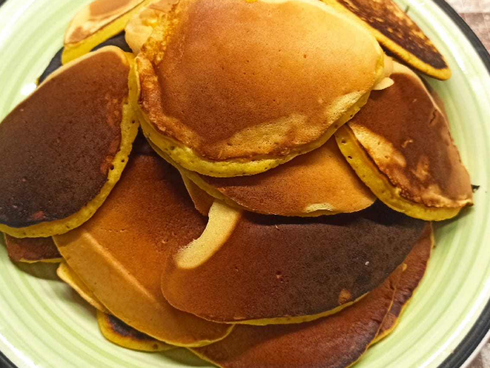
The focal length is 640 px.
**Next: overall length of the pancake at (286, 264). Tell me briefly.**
Maybe 0.110m.

